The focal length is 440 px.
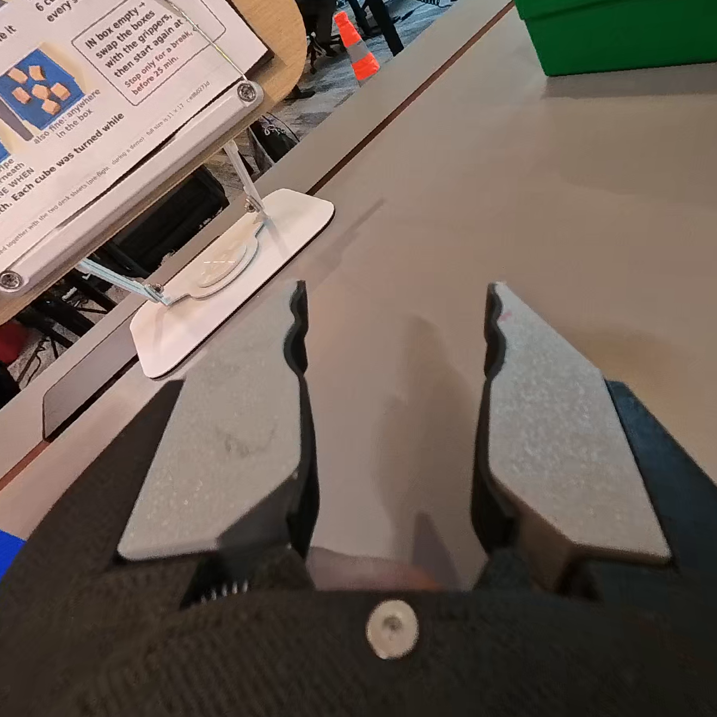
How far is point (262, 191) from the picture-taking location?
21.74 inches

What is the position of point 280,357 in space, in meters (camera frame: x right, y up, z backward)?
(-0.017, 0.001, -0.099)

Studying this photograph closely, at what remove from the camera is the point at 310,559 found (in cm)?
20.6

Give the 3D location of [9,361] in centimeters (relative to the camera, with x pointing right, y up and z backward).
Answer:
(-236.0, 1.9, -325.2)

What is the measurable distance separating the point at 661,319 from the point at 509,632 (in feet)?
0.573

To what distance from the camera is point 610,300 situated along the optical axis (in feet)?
0.636

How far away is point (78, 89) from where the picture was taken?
10.95 inches

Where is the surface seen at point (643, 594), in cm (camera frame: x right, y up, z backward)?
(3.7, -3.0, -5.6)

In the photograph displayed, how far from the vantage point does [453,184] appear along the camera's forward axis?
326mm

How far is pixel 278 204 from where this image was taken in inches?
19.05

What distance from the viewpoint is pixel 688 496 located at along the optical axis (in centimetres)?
6.6

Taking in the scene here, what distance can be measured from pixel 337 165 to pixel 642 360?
1.322 ft

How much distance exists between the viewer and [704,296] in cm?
17.0

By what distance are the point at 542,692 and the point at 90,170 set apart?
0.344 meters

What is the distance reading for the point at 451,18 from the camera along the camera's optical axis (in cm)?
59.1

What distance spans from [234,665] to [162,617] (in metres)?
0.014

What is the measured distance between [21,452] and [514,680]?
521 mm
